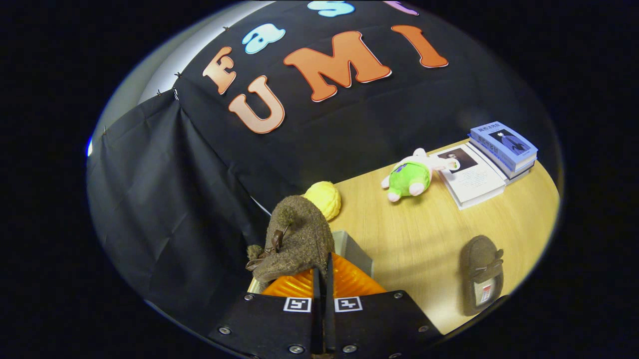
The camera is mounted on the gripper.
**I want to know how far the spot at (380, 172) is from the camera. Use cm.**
62.4 cm

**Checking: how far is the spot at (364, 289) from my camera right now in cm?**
8.1 cm

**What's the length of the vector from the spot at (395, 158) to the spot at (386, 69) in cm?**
44.1 cm

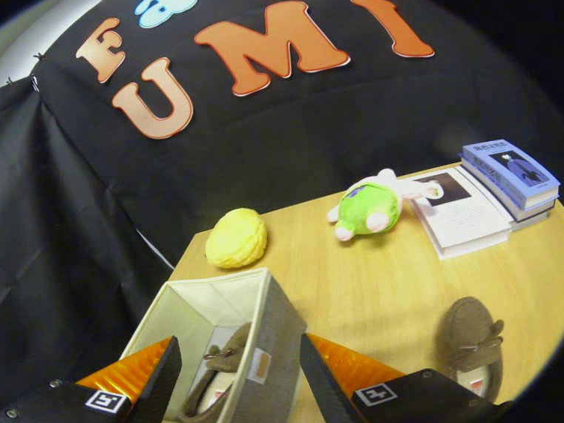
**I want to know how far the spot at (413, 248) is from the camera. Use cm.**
40.8 cm

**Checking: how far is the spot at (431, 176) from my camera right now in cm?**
52.5 cm

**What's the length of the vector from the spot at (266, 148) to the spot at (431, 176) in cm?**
46.7 cm

